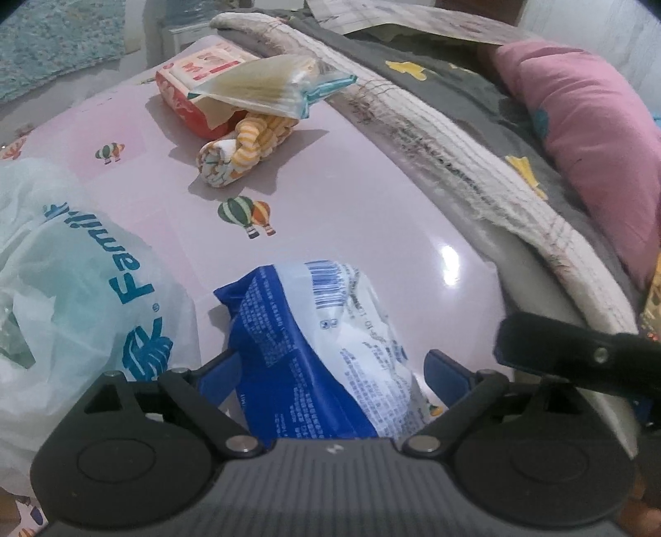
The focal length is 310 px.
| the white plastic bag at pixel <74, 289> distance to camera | 9 cm |
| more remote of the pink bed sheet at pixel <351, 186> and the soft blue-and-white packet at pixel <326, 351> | the pink bed sheet |
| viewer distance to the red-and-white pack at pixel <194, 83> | 26 cm |
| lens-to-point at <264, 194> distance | 25 cm |
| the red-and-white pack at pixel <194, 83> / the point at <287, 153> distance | 14 cm |
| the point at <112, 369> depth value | 10 cm |
